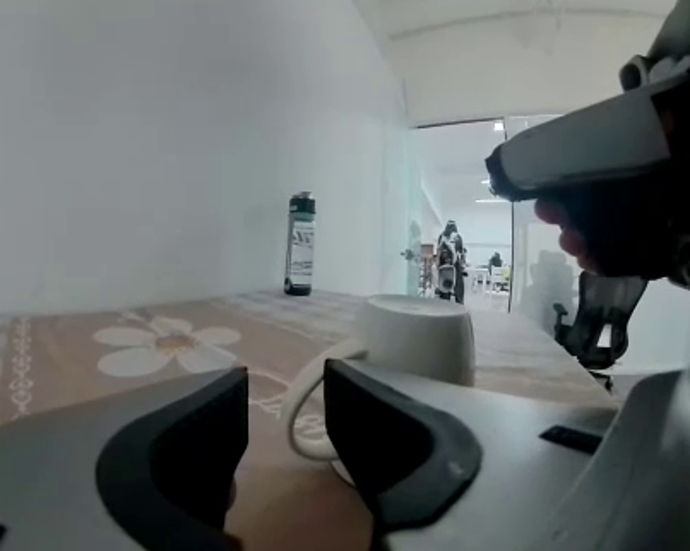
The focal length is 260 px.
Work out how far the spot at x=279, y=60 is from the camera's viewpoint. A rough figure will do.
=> 59cm.
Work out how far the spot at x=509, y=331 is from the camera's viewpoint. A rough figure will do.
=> 43cm.
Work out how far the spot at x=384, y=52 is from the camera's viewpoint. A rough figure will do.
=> 166cm.
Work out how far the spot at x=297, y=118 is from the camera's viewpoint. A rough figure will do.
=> 70cm.
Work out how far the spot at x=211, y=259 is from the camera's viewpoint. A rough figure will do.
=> 49cm.
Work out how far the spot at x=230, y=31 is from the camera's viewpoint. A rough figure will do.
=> 41cm.
